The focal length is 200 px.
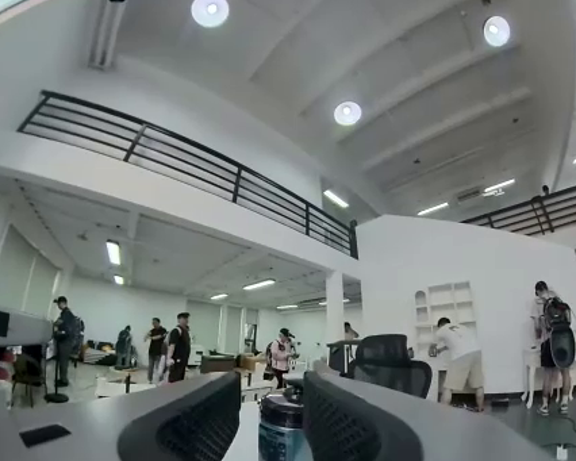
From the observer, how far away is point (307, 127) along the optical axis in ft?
18.99

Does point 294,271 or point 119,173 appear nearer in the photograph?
point 119,173

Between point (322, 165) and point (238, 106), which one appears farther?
point (322, 165)

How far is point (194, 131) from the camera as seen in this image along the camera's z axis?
3.72 m

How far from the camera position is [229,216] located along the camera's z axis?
3139mm

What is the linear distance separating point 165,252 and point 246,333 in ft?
13.60

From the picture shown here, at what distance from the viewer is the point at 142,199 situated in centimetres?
236.1

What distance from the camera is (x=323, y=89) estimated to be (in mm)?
5037

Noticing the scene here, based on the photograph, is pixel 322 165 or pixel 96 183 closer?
pixel 96 183

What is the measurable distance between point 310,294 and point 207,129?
562.2cm

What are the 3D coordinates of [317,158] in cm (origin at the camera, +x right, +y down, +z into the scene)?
(80.3, -199.0, 565.7)

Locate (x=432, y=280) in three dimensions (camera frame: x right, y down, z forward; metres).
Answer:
(2.934, 0.898, 3.614)

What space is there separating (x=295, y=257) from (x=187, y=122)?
342.6 centimetres

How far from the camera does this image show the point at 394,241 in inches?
182.17

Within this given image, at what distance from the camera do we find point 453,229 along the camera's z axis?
3.73 metres

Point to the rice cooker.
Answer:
(285, 437)

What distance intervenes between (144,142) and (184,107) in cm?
148.0

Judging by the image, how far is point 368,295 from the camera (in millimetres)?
4518
